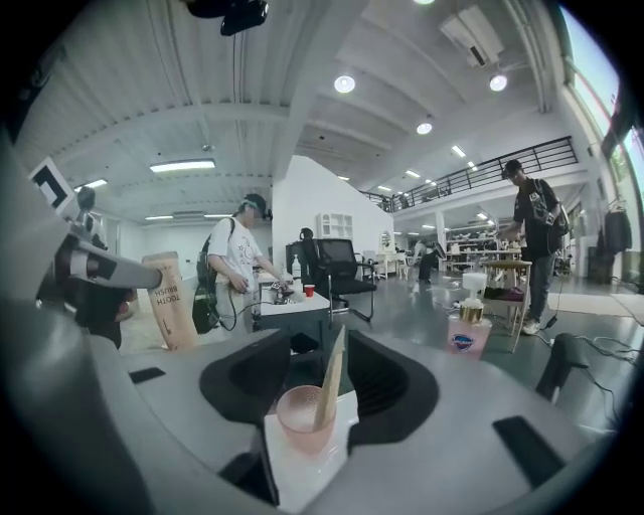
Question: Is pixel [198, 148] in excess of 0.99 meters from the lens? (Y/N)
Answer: Y.

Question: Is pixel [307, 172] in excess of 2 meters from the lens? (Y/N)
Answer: Y.

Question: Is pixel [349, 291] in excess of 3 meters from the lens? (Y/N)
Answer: N.

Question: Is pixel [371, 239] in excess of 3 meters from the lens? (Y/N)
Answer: Y.

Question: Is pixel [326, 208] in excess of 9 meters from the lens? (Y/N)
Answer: N.

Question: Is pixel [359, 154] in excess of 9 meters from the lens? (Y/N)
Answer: N.

